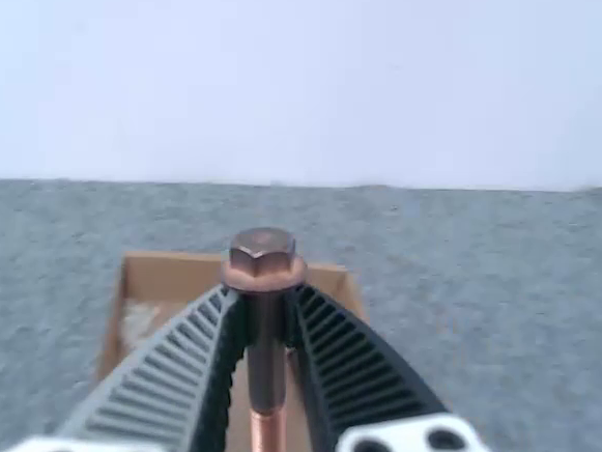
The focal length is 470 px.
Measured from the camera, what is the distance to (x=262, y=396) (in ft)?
0.44

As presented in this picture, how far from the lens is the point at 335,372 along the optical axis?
3.63 inches

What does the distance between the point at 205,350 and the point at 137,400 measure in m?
0.02

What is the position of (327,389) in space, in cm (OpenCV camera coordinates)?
(0.5, 3.1, 9.0)

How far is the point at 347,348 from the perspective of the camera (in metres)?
0.10

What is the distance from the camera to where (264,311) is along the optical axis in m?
0.12

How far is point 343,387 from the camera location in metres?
0.09

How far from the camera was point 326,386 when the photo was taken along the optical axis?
0.09 metres

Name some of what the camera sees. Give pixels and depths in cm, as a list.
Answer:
- bolt [265,338]: 12.1 cm

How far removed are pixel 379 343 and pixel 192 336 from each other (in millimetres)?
40

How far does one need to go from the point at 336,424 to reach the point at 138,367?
40mm

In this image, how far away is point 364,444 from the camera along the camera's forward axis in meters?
0.07

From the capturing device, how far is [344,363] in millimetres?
96

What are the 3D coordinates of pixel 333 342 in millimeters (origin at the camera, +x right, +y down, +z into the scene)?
(7, 25, 101)
